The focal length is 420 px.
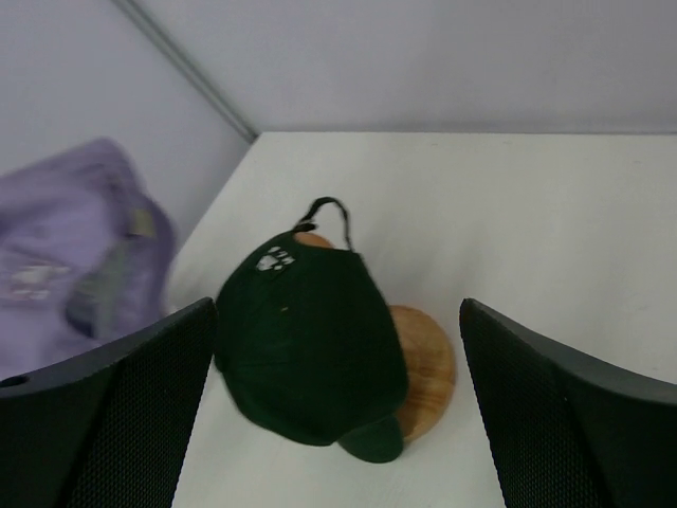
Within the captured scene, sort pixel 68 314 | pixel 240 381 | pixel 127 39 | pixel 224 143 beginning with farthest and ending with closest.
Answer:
1. pixel 224 143
2. pixel 127 39
3. pixel 240 381
4. pixel 68 314

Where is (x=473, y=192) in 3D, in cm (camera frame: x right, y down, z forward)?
(17.1, -8.5, 54.5)

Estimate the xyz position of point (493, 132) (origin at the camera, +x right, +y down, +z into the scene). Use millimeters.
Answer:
(214, -177, 588)

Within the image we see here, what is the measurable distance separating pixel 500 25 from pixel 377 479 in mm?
496

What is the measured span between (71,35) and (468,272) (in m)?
0.756

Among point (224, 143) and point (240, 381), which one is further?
point (224, 143)

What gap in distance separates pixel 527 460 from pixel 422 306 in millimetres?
403

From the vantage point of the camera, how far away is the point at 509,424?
4.18 inches

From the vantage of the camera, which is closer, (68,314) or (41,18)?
(68,314)

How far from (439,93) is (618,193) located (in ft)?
0.864

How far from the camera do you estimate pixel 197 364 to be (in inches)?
5.06

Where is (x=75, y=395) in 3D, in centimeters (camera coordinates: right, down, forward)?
(-4.6, 2.4, 7.1)

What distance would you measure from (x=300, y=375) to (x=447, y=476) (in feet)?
0.683

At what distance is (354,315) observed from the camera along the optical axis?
0.981ft

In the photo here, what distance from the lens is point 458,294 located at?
0.480m

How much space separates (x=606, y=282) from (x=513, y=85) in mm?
260

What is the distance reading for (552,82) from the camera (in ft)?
1.547

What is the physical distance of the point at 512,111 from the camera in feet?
1.770

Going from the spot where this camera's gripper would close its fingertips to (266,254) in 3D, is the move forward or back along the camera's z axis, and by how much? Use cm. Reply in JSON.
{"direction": "forward", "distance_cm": 17.1}

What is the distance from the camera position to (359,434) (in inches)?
13.95

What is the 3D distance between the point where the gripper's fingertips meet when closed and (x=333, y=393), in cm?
15.9

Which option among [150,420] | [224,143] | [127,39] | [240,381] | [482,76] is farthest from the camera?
[224,143]

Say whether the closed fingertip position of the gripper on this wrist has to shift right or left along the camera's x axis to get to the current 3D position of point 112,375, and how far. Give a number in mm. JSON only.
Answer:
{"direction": "left", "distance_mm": 45}

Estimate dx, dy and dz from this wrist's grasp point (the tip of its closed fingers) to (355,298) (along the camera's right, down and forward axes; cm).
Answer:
(1.0, 1.4, 15.4)

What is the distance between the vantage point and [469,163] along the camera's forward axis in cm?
57.5

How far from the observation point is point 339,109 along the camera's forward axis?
72.8 centimetres

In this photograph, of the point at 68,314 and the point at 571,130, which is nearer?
the point at 68,314
